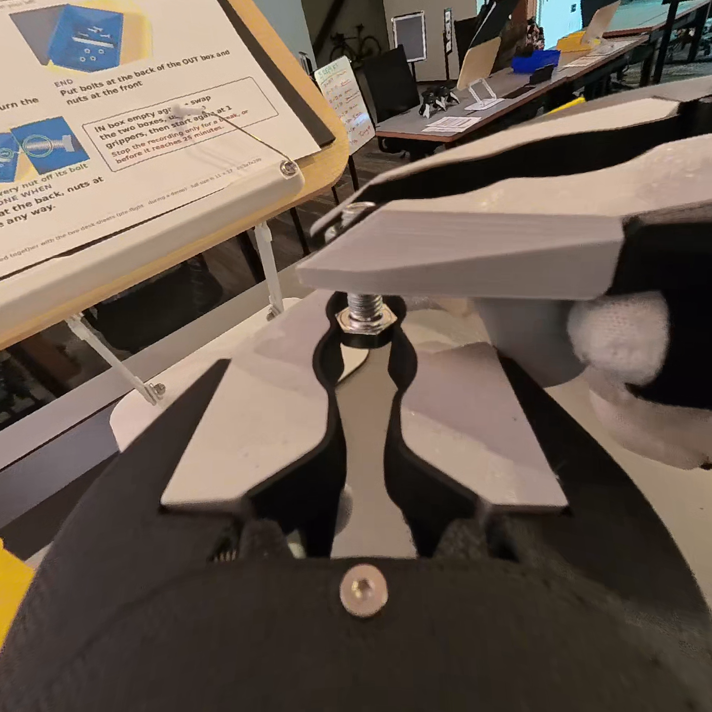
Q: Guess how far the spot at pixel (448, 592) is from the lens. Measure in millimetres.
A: 51 millimetres.
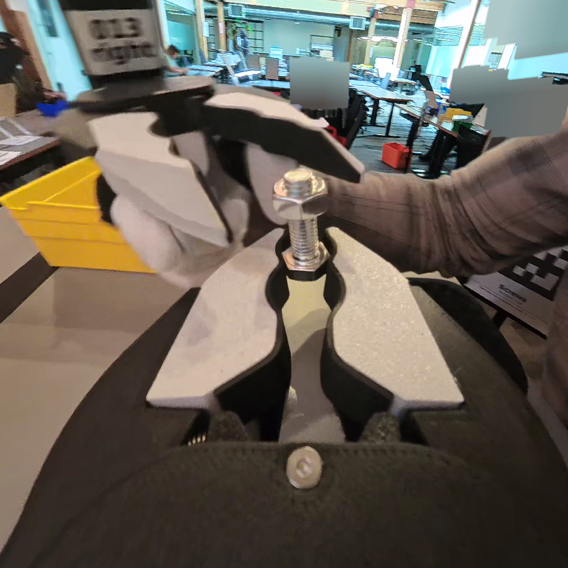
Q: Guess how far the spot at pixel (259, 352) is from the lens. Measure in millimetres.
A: 75 millimetres.
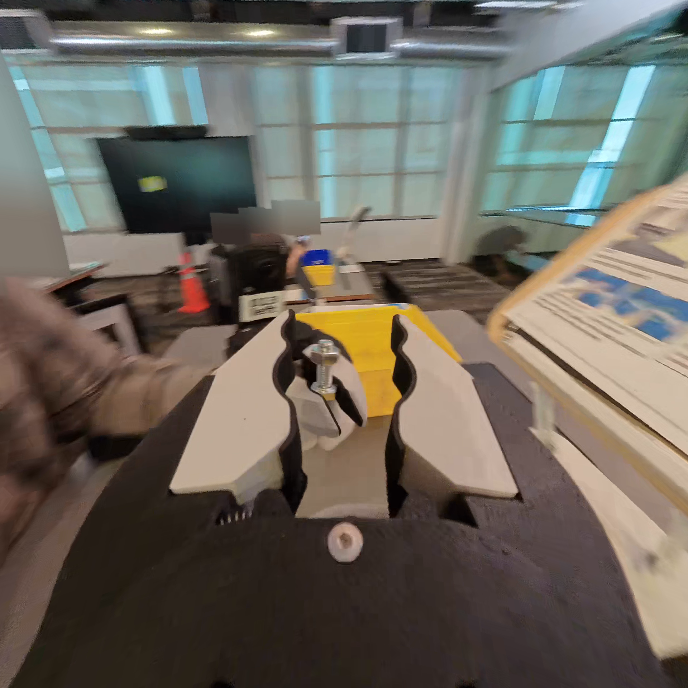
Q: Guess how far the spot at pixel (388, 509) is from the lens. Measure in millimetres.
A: 332 millimetres.
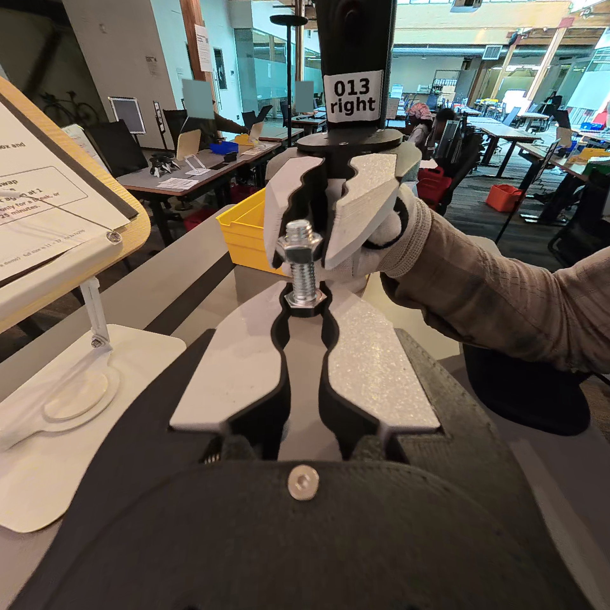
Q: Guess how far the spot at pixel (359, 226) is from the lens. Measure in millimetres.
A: 104 millimetres.
